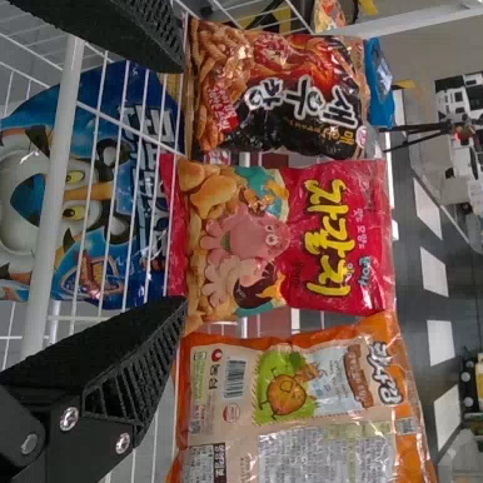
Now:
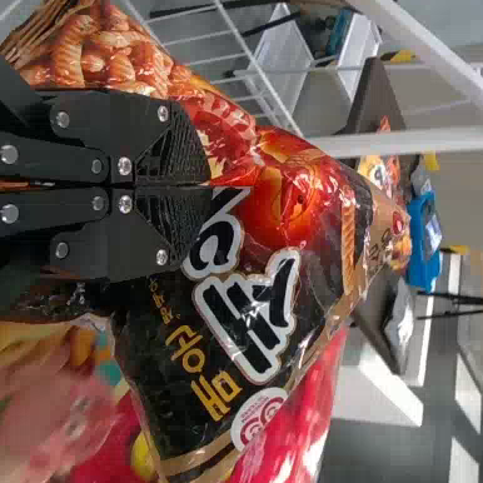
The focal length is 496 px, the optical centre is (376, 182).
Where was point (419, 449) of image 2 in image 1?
[400, 258]
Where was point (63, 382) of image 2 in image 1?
[251, 220]
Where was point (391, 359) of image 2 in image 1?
hidden
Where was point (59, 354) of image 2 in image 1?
[241, 207]
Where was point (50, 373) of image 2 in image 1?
[242, 217]
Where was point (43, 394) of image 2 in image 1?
[244, 228]
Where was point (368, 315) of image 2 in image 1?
hidden
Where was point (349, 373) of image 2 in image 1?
hidden
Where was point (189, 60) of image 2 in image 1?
out of view
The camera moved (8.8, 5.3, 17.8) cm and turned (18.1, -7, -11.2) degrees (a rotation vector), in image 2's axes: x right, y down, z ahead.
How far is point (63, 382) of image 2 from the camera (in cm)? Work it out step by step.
In image 1: (251, 220)
Lens distortion: small
With the camera's turn undone = (251, 220) rotated by (-18.1, 7, 11.2) degrees = (287, 362)
Disparity in x = 287 − 63 = 224 px
Pixels from centre = 287 − 376 = -89 px
Depth = (focal length × move right − pixels from centre × move ahead) / disparity = (496 × 8.8 − (-89) × 17.8) / 224 = (4364.8 − (-1584.2)) / 224 = 5949 / 224 = 26.6 cm
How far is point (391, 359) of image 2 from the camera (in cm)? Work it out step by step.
In image 1: hidden, so can't triangulate
Depth by eye ≈ 148.6 cm
